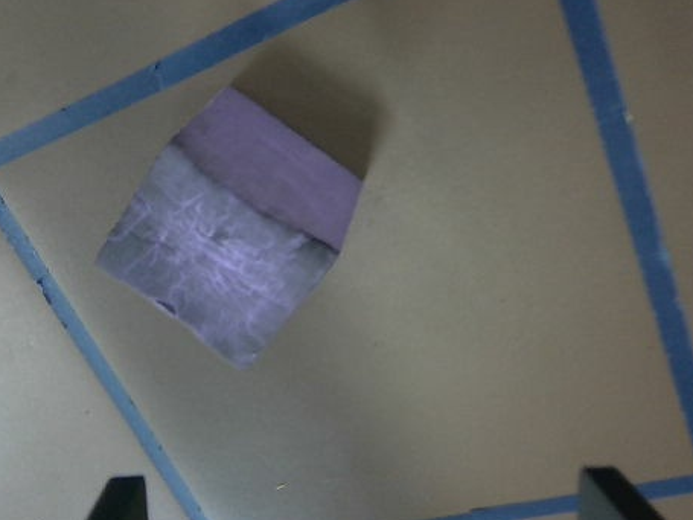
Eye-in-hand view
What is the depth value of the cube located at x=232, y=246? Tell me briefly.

The cube located at x=232, y=246 sits about 21.6 cm away.

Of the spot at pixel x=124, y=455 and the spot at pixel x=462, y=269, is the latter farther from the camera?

no

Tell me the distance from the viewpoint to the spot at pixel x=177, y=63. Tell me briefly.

The spot at pixel x=177, y=63 sits about 24.9 cm away.

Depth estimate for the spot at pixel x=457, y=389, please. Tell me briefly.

Roughly 30.1 cm.

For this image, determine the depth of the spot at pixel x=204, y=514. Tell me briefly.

It's roughly 36.3 cm from the lens.

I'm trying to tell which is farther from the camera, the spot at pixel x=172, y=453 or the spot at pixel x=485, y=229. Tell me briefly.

I think the spot at pixel x=172, y=453.

